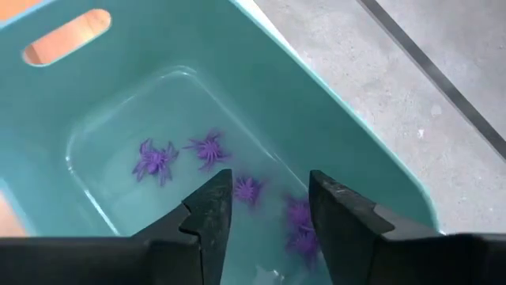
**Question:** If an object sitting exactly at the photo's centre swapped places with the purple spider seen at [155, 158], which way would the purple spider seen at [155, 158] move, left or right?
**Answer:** right

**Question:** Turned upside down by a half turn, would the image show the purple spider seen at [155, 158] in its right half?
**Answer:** yes

